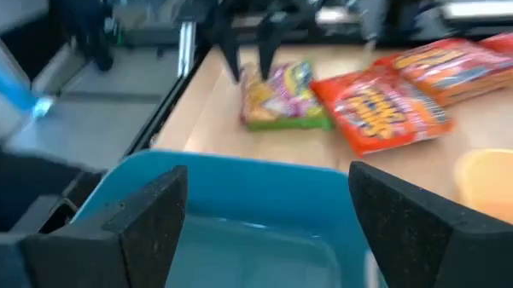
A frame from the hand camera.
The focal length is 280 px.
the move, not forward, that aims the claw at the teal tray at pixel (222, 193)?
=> 2.5 cm left and 7.9 cm down
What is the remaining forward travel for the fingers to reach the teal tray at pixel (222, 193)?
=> 11.5 cm
